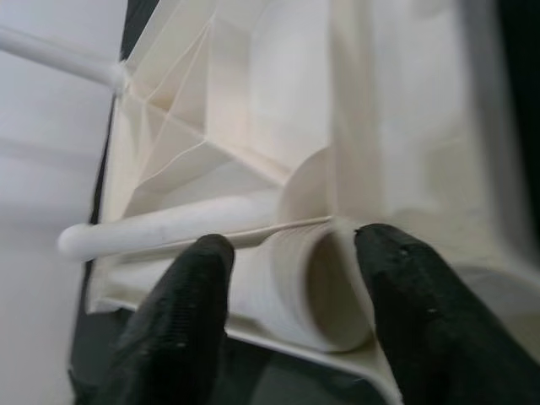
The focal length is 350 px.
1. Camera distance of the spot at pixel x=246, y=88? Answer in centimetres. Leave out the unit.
23.1
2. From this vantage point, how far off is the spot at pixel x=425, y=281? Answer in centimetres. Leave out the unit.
6.5
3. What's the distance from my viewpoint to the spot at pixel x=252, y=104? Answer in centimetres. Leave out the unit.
22.3
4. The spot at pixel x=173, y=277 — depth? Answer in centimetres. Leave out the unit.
7.3
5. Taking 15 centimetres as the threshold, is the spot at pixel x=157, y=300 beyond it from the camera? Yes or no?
no
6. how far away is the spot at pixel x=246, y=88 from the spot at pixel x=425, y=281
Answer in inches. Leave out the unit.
7.7
